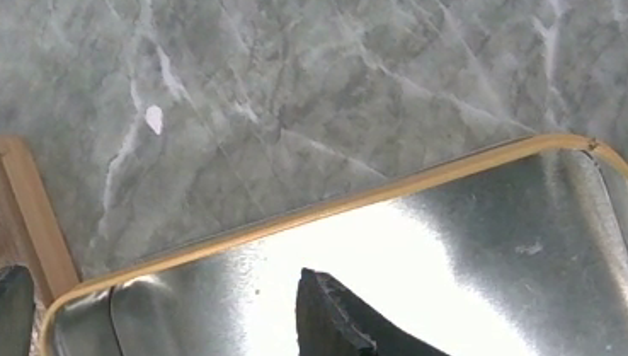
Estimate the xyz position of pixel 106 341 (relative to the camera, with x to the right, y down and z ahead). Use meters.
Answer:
(-0.079, 0.062, 0.271)

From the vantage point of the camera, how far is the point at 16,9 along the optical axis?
0.286m

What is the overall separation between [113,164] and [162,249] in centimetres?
3.9

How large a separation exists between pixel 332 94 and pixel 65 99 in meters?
0.107

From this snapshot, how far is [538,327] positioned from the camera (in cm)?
25.5

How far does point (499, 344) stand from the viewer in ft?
0.846

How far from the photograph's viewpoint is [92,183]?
0.285 meters

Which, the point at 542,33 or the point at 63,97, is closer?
the point at 542,33

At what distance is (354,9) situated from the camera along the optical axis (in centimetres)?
26.2

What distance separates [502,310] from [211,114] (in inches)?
4.79

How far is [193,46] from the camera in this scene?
27.3cm

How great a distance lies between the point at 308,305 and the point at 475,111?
138 millimetres

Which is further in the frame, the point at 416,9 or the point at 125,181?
the point at 125,181

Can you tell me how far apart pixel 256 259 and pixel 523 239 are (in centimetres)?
9.0

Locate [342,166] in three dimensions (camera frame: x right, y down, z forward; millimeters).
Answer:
(9, -4, 266)

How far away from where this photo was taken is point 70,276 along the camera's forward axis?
0.928ft

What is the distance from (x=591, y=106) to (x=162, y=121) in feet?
0.481

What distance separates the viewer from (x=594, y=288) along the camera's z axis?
0.251m

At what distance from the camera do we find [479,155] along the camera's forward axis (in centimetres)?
24.8

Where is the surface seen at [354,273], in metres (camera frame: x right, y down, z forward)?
(0.013, 0.034, 0.264)
